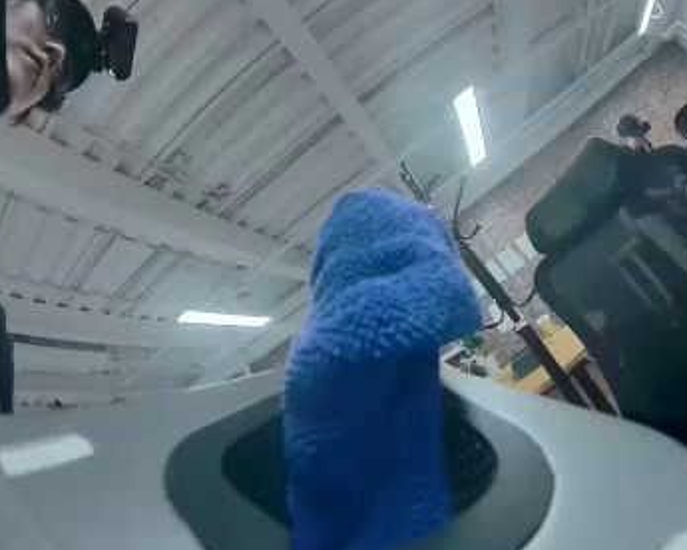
Query: Find the distance between point (x=305, y=122) and the camera.
[a] 1.0 meters
[b] 2.1 meters
Result: b
Query: Is point (x=383, y=8) nearer than 0.99 meters to the camera or not?
[a] Yes
[b] No
Result: b
Query: What is the depth value of point (x=445, y=188)?
[a] 3.3 meters
[b] 7.1 meters
[c] 0.7 meters
[d] 1.5 meters
Result: a
Query: Do you think point (x=445, y=202) or point (x=349, y=397) is closer to the camera?
[a] point (x=349, y=397)
[b] point (x=445, y=202)
Result: a
Query: Along the viewing direction, how far away is point (x=604, y=66)?
[a] 3.3 meters
[b] 2.2 meters
Result: b
